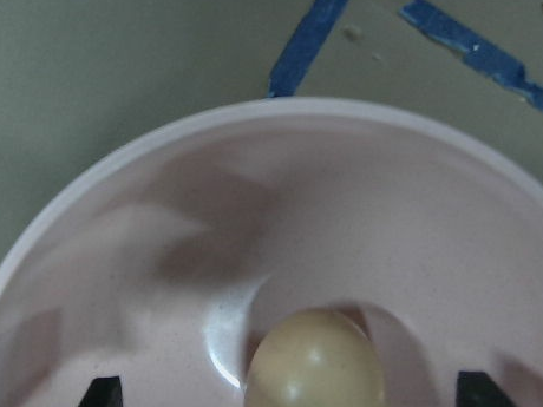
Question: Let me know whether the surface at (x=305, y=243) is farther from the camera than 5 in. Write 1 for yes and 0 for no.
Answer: 1

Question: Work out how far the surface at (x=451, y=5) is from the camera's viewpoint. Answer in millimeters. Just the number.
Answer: 174

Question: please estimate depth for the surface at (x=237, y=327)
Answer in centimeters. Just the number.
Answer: 18

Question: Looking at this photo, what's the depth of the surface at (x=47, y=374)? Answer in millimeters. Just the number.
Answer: 140

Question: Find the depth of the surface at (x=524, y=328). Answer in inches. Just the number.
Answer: 6

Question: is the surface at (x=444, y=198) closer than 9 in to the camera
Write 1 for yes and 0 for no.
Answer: 1

